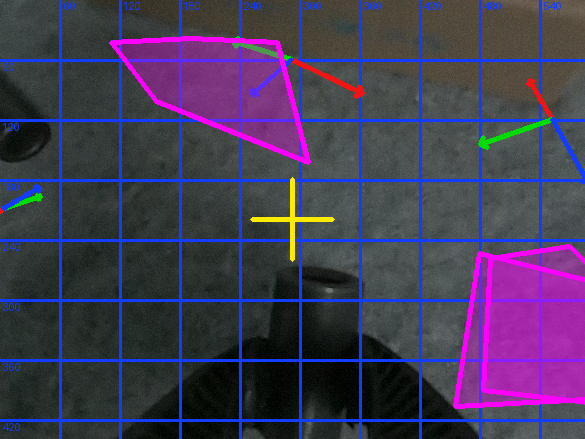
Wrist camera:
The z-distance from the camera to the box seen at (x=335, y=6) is 15 centimeters.
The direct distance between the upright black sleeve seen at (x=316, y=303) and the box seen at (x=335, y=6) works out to 8 centimeters.
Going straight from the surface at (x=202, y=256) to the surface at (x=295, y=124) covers 5 centimeters.
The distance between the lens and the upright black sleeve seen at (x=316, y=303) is 11 centimeters.
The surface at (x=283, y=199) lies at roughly 18 centimeters from the camera.
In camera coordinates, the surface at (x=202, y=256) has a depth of 18 centimeters.
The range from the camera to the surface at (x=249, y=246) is 18 centimeters.
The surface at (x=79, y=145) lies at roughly 19 centimeters from the camera.
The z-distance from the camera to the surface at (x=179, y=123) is 19 centimeters.
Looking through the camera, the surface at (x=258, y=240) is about 18 centimeters away.
